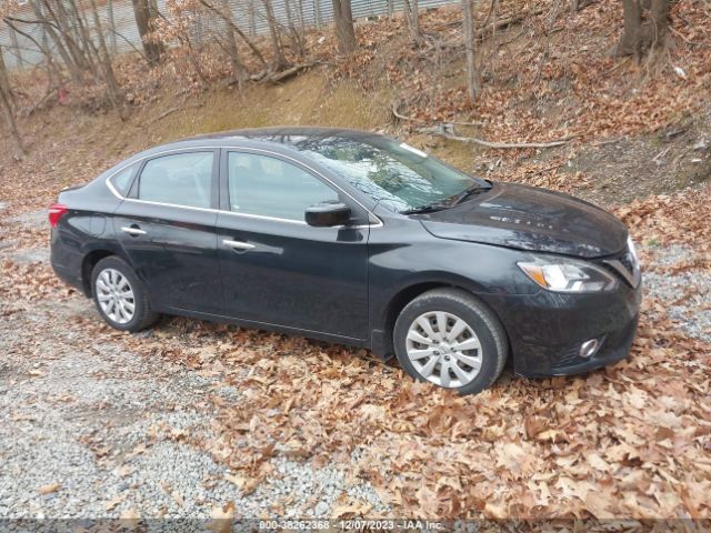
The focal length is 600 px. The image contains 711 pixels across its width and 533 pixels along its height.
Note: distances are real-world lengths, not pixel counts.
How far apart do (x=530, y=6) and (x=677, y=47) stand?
3583 mm

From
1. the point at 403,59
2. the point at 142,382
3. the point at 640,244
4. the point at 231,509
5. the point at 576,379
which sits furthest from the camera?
the point at 403,59

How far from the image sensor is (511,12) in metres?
12.0

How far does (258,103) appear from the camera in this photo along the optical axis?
1566cm

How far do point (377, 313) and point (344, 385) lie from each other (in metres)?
0.61

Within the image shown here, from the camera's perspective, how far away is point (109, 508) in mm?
3189

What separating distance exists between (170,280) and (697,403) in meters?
3.90

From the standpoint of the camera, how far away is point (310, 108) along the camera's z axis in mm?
14156

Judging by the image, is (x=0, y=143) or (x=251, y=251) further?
(x=0, y=143)

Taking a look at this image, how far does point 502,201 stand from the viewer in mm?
4355

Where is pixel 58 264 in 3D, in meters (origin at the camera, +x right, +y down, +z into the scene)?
(-2.86, -0.02, 5.77)

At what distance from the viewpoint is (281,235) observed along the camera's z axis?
4.33m

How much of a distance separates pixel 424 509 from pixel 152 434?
1849mm

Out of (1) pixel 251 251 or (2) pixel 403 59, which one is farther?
(2) pixel 403 59

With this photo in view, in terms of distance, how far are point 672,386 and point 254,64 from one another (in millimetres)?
15046

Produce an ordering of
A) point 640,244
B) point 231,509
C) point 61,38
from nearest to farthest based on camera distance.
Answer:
point 231,509, point 640,244, point 61,38

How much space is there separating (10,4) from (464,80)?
43.9ft

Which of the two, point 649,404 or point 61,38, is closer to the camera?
point 649,404

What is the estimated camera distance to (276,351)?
194 inches

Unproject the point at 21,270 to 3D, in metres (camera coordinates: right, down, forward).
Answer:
(-4.47, 0.05, 8.03)

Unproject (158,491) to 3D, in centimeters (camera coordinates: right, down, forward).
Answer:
(-109, 124, 330)

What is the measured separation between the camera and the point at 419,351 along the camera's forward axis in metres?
3.96

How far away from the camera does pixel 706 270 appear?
530 cm
